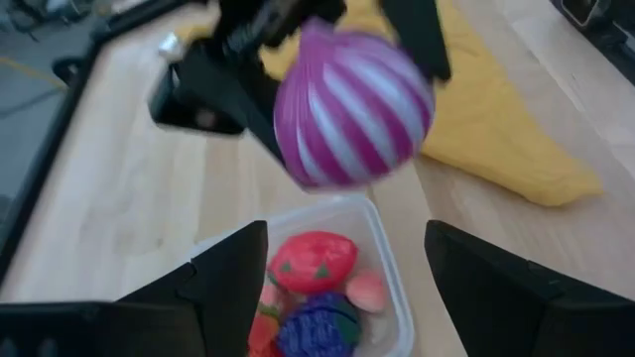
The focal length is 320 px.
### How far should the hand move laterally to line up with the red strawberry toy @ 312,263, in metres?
0.016 metres to the left

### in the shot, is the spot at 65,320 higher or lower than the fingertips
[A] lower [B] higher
[A]

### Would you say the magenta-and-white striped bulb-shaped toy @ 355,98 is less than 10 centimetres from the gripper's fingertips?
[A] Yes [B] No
[A]

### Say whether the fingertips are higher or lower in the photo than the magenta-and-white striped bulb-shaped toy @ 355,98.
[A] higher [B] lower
[B]

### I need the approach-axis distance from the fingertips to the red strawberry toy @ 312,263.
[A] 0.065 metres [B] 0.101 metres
[B]

